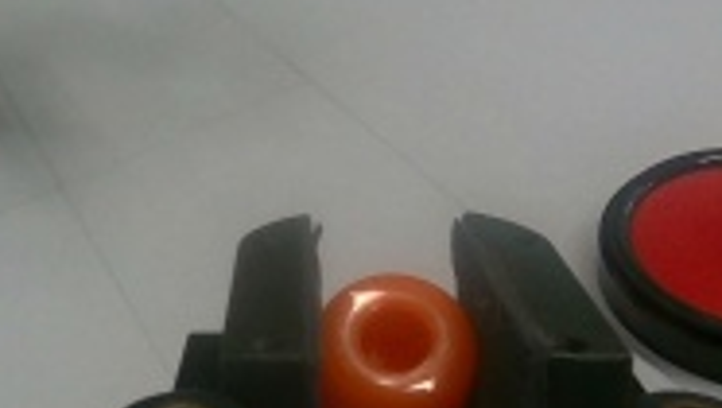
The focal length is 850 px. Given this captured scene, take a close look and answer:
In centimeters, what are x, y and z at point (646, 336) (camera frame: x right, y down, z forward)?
(6.3, 2.9, 19.0)

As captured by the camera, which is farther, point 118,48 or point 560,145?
point 118,48

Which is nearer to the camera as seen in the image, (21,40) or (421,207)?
(421,207)

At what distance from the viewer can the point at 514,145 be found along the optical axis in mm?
256

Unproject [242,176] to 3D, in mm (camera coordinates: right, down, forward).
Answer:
(-37, -8, 260)

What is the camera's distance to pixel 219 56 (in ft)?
1.041

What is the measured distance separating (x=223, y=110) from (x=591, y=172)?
12.4cm

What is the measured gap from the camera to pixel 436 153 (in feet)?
0.848

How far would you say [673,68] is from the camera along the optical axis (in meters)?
0.278

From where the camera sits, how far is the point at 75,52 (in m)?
0.334

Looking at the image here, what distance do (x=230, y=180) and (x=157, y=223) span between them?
0.087 feet

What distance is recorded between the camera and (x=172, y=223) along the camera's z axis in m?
0.247

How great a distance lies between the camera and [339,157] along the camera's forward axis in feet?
0.859

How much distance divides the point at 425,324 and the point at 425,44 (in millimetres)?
235

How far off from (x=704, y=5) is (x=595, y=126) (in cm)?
8.1

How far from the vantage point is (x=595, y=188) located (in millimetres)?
238

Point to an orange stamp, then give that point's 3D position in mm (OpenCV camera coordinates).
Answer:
(393, 394), at (3, 18, 80)

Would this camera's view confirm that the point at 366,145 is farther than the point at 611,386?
Yes
